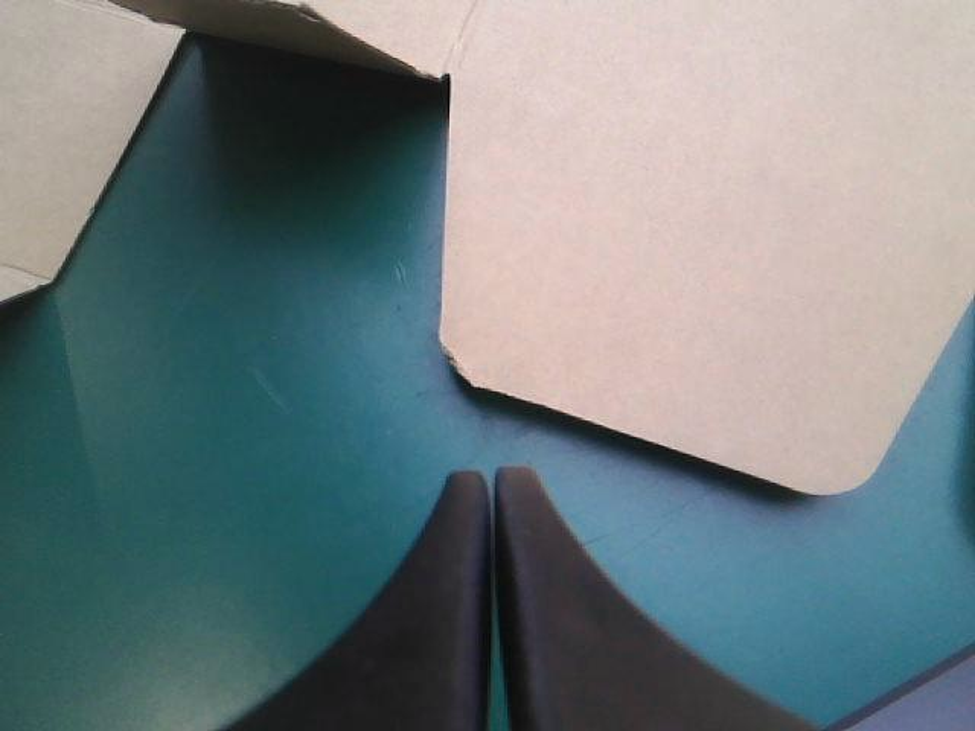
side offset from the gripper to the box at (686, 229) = 64 millimeters right.
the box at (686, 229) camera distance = 239 millimeters.
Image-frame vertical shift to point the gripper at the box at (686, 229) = Up.
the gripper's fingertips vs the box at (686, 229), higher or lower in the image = Lower.
